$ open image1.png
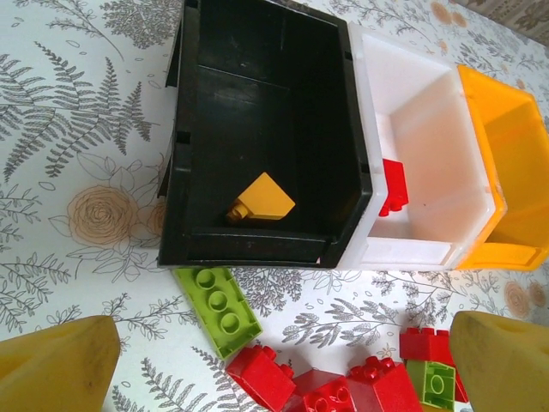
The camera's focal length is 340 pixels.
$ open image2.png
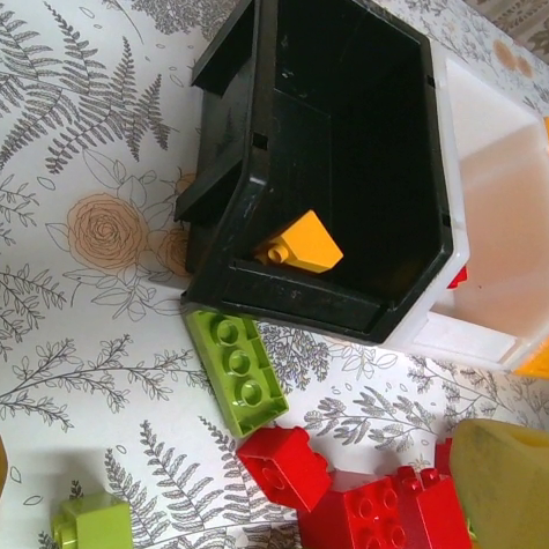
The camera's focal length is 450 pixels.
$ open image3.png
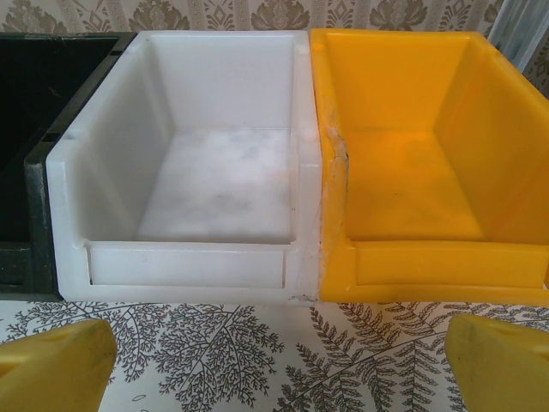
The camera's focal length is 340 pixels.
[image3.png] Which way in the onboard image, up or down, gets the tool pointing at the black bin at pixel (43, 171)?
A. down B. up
B
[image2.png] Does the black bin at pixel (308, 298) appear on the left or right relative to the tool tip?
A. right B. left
A
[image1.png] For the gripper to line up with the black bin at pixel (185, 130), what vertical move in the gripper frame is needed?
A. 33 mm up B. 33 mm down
A
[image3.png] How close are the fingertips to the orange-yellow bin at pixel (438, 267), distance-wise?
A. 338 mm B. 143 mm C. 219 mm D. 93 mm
D
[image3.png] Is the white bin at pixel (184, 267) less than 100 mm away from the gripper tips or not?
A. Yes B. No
A
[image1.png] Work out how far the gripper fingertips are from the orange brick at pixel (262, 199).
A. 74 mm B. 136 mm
B
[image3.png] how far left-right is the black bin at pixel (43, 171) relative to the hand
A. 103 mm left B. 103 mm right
A
